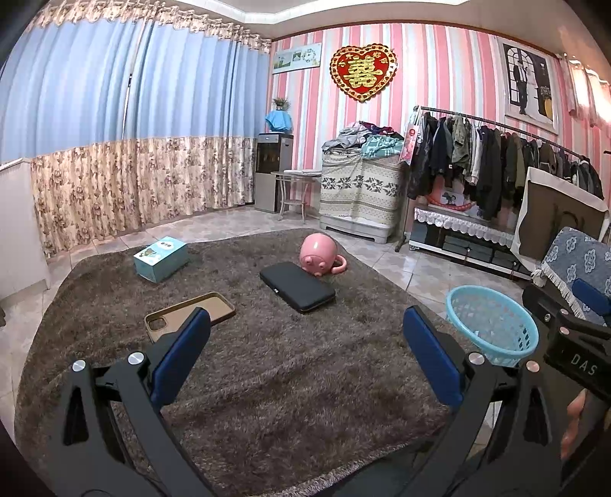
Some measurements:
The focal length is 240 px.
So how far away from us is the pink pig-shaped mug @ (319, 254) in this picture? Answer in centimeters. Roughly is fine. Around 48 cm.
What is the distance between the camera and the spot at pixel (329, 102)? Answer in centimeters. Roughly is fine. Looks like 250 cm.
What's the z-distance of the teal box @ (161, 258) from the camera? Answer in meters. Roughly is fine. About 0.41 m from the camera.
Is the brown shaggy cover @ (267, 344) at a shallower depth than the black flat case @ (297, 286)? Yes.
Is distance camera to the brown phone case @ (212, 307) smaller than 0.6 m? Yes.
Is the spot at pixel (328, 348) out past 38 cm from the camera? No.
